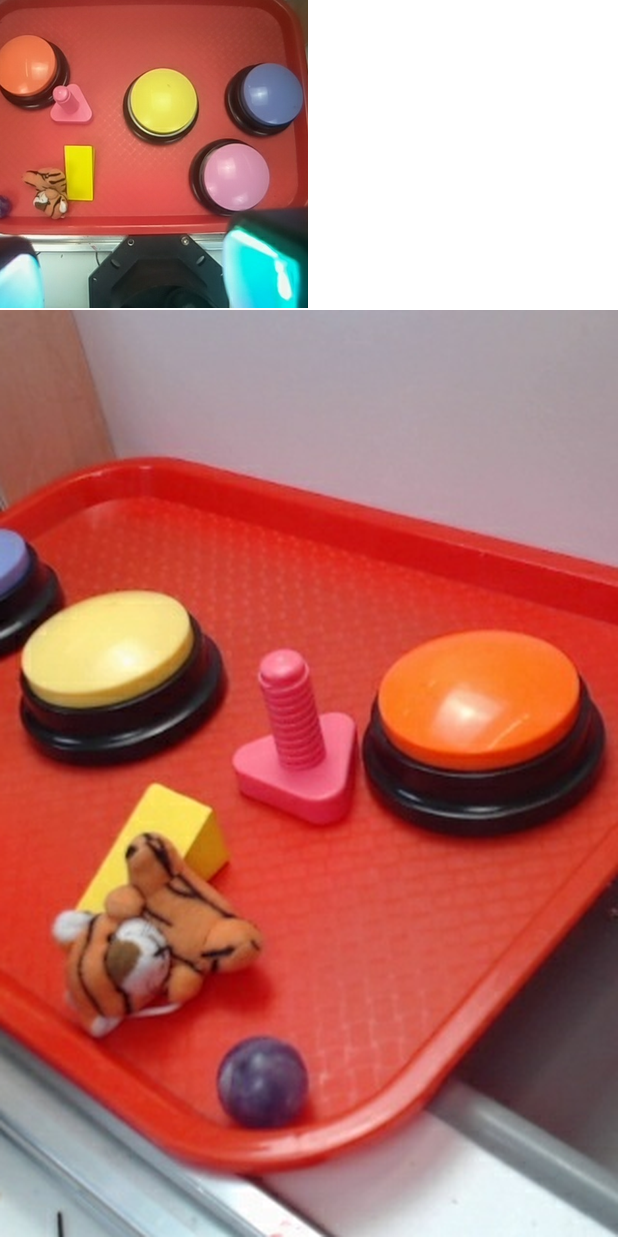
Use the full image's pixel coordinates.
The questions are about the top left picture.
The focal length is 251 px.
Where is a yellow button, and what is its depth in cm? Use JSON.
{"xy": [162, 102], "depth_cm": 26.4}
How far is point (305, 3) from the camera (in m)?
0.283
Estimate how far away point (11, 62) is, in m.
0.275
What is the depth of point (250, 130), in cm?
28.8
